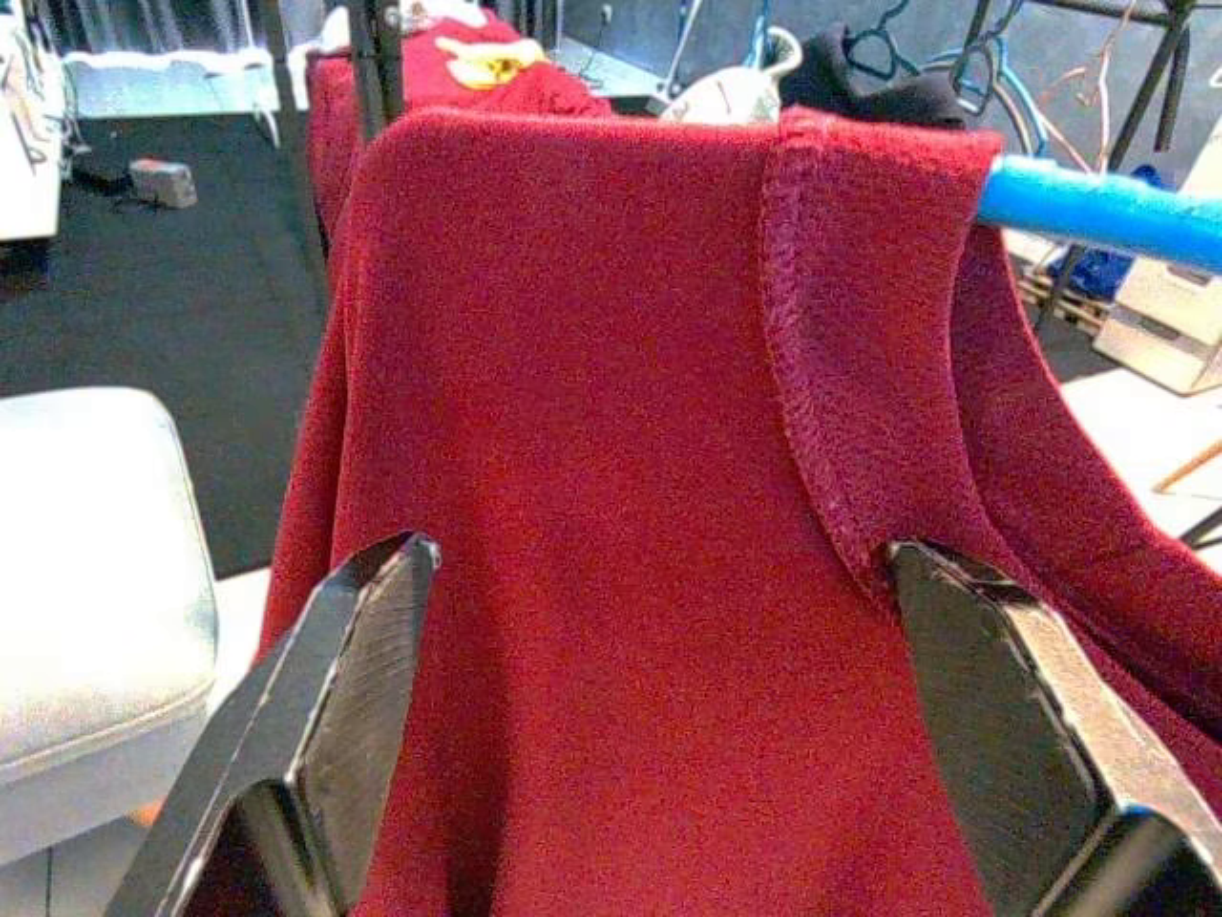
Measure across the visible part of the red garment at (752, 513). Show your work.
Real span ≈ 12.8 cm
Opposite edges: (285, 513), (1138, 513)
Span in the image = 1138 - 285 = 853 px
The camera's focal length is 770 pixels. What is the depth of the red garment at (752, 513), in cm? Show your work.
Distance = focal length * real span / span in the image = 770 * 12.8 / 853 = 11.6 cm
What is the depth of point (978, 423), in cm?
10.1
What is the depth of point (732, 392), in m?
0.105
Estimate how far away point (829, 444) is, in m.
0.102
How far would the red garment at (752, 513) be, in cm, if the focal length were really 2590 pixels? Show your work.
Distance = focal length * real span / span in the image = 2590 * 12.8 / 853 = 38.9 cm
